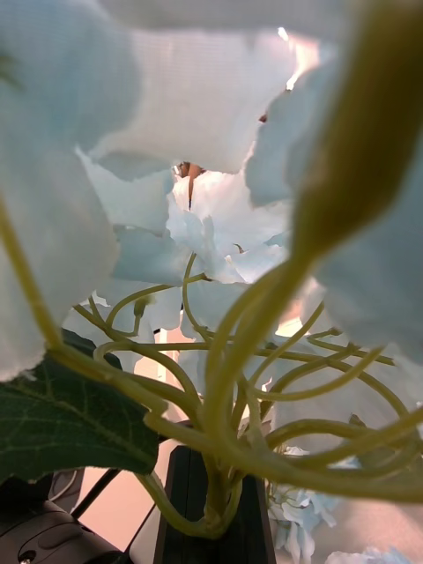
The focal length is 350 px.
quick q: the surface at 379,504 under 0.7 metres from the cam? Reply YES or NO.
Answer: YES
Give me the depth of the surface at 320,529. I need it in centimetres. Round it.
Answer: 39 centimetres
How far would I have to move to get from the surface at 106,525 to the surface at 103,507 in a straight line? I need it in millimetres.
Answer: 33 millimetres
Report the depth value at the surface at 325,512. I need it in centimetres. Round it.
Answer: 41 centimetres
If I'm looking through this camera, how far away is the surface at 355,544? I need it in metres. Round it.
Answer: 0.37 metres
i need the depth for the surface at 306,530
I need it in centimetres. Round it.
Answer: 40 centimetres
